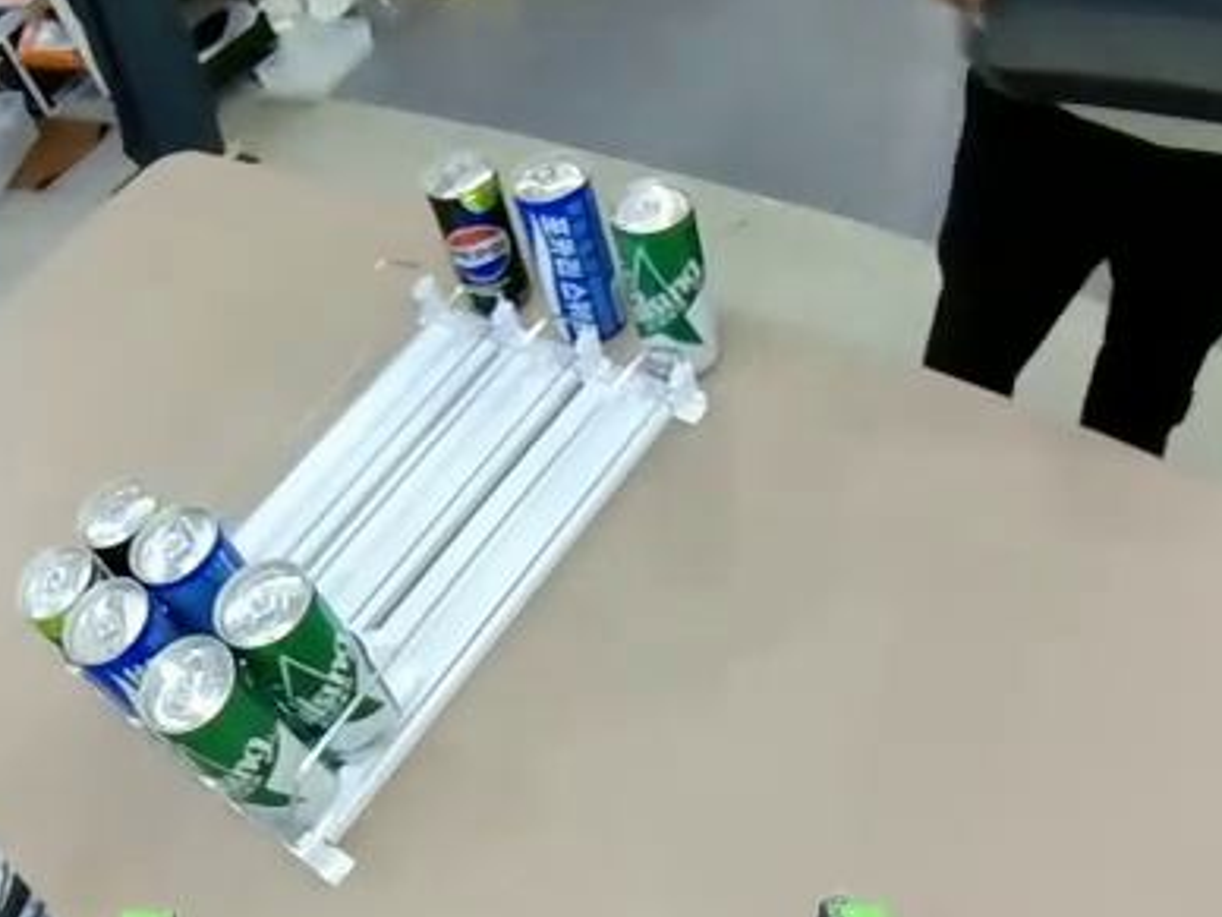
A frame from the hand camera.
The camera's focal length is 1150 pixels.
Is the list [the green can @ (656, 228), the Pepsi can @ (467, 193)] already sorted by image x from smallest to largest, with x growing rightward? no
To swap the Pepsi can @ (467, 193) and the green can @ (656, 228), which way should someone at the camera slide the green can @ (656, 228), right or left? left
